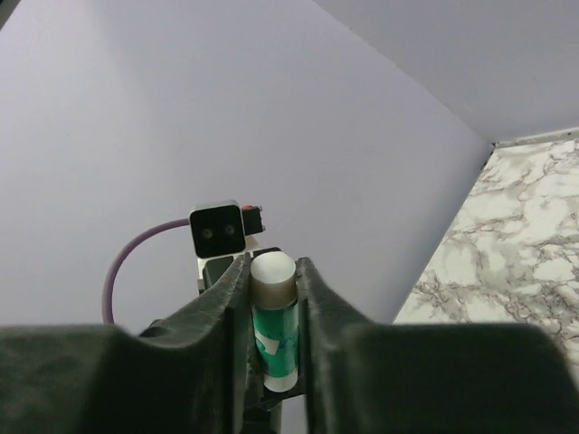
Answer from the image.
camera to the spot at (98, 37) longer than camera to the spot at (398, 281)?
nope
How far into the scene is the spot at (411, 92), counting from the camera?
79.0 centimetres
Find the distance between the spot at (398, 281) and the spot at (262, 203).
36.2 centimetres
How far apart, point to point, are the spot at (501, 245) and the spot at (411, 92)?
38.3 centimetres
